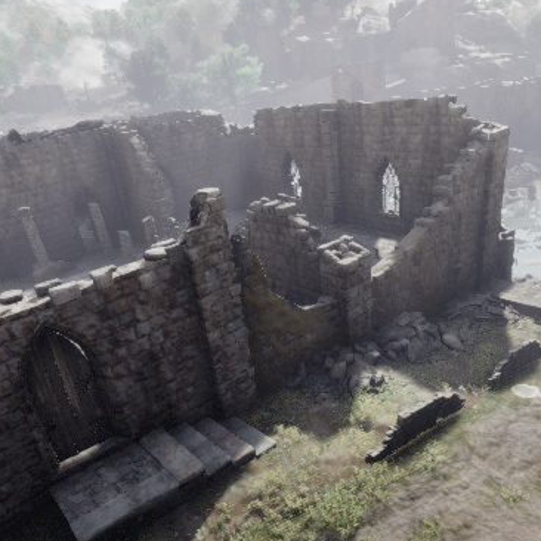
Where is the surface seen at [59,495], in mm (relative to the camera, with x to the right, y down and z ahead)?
(-5211, 5652, 11745)

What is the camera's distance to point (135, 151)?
27.9 m

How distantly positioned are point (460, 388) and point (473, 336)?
4663 millimetres

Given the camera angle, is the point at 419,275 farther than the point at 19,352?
Yes

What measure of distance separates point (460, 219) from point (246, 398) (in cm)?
1293

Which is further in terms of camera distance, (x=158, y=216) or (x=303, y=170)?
(x=303, y=170)

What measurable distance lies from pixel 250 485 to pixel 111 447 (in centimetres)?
397

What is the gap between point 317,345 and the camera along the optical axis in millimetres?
16782

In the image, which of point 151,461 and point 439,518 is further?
point 151,461

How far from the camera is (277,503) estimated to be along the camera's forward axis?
37.2 ft

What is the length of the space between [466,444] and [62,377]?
10.7 m

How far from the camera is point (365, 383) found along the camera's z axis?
15.7 metres

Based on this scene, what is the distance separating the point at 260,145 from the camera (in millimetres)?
34547

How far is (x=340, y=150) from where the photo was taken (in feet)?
93.3

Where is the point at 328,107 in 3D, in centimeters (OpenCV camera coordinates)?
(348, -929, 2807)

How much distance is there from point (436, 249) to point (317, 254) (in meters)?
6.11

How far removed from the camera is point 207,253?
42.9 ft

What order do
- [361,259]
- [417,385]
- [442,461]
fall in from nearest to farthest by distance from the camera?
[442,461], [417,385], [361,259]

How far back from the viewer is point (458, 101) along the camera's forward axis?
202 feet

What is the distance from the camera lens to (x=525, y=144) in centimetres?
5723

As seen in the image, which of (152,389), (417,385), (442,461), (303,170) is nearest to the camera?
(442,461)

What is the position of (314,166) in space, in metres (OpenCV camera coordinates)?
(2.90, -6.52, 30.80)

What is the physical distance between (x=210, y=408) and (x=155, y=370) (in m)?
2.42
